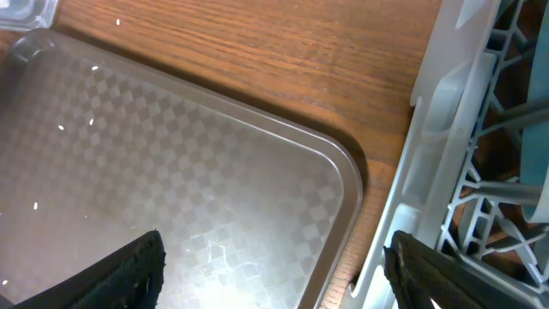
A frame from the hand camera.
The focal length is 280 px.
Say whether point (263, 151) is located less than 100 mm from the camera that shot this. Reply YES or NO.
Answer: NO
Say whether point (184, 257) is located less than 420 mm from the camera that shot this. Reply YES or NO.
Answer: YES
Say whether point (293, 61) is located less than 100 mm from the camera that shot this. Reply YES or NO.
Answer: NO
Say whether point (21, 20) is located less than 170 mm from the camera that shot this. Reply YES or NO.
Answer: NO
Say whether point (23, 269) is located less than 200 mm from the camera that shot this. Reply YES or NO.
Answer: NO
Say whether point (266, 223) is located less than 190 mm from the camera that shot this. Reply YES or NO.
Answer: NO
